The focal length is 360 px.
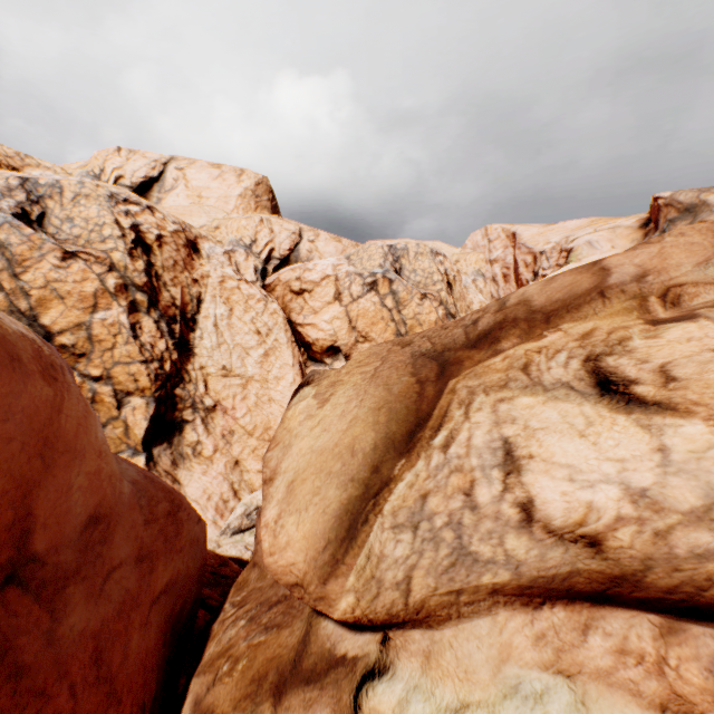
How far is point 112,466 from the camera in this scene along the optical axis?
19.1 feet

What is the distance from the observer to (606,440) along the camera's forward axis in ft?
11.5

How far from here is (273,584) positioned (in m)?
6.88

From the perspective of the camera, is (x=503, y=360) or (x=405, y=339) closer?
(x=503, y=360)

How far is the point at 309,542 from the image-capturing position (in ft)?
13.6

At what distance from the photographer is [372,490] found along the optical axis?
4.42 metres

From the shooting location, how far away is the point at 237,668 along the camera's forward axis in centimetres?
531

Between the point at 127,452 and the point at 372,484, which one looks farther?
the point at 127,452

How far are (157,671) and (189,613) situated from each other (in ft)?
5.00

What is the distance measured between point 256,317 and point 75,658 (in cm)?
2826

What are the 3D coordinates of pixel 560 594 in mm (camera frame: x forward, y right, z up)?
(3500, 1996, -2324)

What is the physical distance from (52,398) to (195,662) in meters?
5.15

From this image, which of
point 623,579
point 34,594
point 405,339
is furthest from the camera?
point 405,339

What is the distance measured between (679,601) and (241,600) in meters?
6.97

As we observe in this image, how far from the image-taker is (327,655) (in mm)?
4754

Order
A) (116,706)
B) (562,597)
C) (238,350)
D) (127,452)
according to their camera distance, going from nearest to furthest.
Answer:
(562,597)
(116,706)
(127,452)
(238,350)

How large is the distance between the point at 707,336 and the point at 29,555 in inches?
336

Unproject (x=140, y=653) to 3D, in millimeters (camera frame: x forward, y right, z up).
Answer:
(5340, -3246, -4430)

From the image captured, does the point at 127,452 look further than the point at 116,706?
Yes

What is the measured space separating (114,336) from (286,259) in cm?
1981

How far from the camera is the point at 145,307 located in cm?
2327

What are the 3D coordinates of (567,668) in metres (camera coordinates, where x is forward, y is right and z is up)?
(3.46, 2.04, -3.02)

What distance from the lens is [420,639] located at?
4.22 meters
